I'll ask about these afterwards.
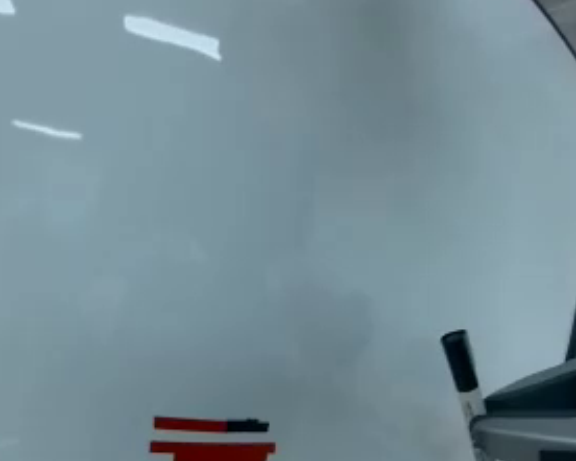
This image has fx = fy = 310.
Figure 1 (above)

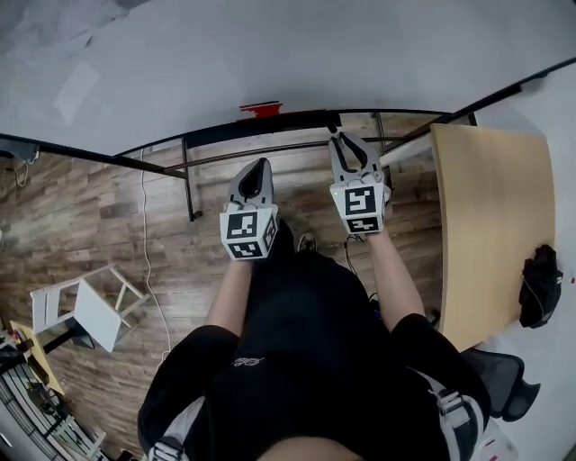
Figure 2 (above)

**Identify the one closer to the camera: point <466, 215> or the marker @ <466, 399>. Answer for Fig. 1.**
The marker @ <466, 399>.

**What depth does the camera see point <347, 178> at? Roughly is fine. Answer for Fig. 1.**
Around 28 cm.

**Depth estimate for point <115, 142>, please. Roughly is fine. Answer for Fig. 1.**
Around 21 cm.

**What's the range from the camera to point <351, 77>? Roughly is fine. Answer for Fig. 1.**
Around 29 cm.

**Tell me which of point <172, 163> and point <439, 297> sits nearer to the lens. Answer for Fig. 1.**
Point <172, 163>.

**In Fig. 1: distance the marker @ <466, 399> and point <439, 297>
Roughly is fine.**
Around 16 cm.

